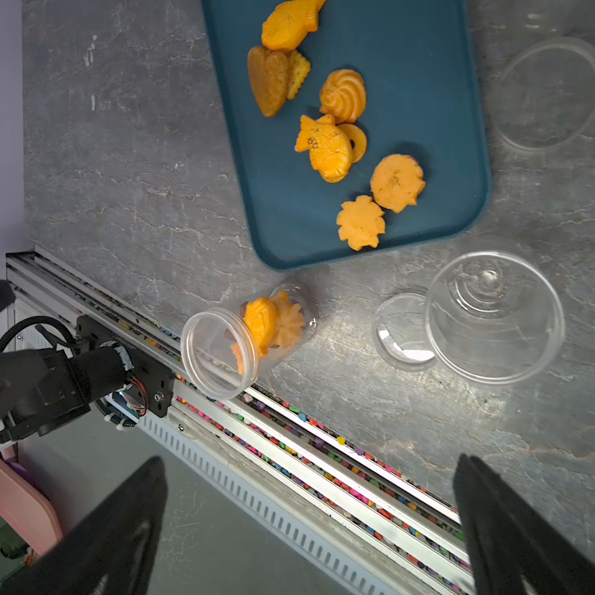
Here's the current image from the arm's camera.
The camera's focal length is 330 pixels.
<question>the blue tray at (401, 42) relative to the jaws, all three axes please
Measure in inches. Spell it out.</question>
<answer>Right: three inches, up: five inches, forward: ten inches.</answer>
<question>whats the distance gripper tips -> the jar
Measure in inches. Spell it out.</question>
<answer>Six inches.</answer>
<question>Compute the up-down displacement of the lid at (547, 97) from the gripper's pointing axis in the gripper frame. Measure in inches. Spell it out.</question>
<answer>Up: four inches.</answer>
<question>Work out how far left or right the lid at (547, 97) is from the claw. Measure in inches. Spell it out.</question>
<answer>Right: six inches.</answer>
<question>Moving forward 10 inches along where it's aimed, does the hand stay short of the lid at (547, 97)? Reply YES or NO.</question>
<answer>NO.</answer>
